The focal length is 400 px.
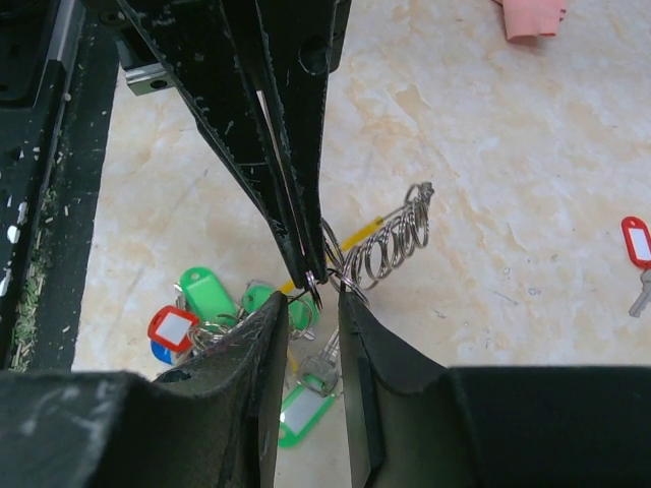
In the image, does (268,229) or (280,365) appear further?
(268,229)

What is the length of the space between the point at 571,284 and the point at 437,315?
118 mm

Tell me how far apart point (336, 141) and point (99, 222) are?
18.2 centimetres

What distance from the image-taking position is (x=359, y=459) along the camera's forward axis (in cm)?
8.6

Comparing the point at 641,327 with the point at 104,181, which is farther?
the point at 641,327

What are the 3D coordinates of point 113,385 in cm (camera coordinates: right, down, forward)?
(-1.8, 1.2, 3.3)

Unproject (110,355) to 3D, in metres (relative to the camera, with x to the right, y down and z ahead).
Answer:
(-0.126, 0.063, 0.231)

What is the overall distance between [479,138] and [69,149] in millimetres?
332

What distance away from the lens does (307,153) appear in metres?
0.115

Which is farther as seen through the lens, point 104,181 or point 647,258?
point 647,258

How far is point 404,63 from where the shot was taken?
36.9 centimetres

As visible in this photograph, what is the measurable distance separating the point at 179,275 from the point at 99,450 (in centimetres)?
23.9

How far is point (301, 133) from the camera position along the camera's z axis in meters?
0.111

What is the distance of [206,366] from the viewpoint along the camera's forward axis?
0.265 feet

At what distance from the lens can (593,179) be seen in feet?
1.160

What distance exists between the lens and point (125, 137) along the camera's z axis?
0.289 meters

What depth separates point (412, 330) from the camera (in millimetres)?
269
